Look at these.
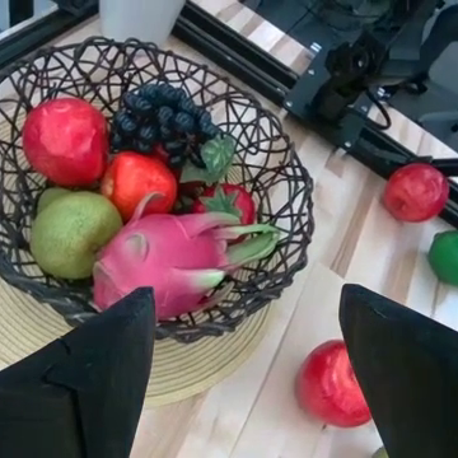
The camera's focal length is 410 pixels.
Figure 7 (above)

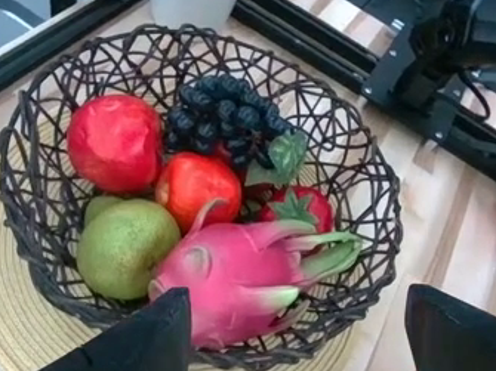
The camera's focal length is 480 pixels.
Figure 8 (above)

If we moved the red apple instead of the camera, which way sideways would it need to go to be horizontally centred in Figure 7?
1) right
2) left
1) right
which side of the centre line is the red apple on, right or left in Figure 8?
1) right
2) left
2) left
